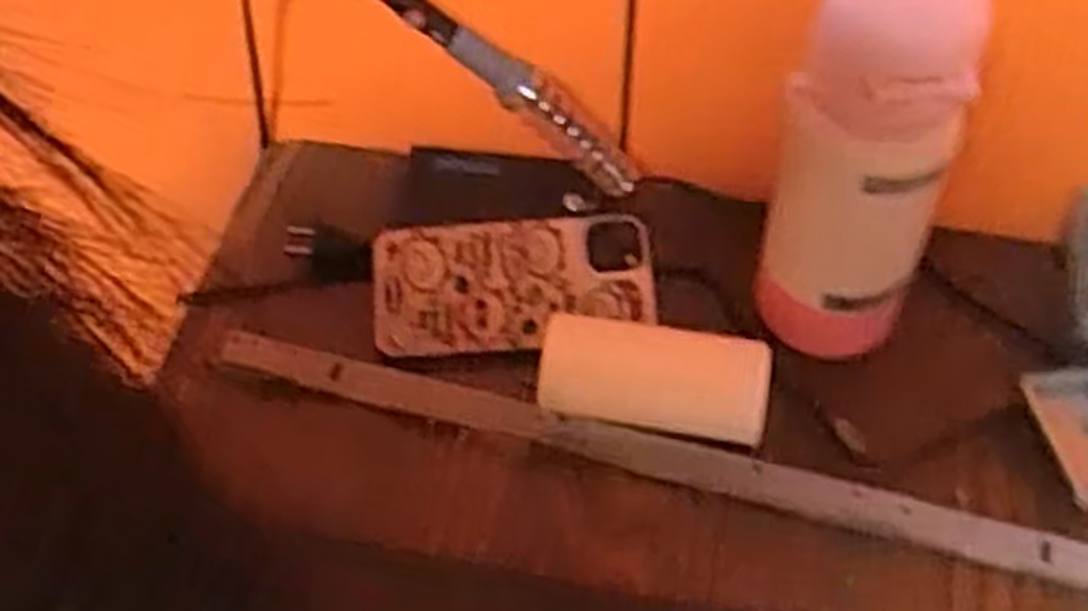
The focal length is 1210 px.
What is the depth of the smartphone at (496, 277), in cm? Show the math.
Opposite edges: (372, 297), (653, 276)
Real span parallel to the image plane ≈ 14.8 cm
Span in pixels = √((653 - 372)² + (297 - 276)²) = 282 px
Distance from the camera = focal length × real span / span in pixels = 1210 × 14.8 / 282 = 63.5 cm
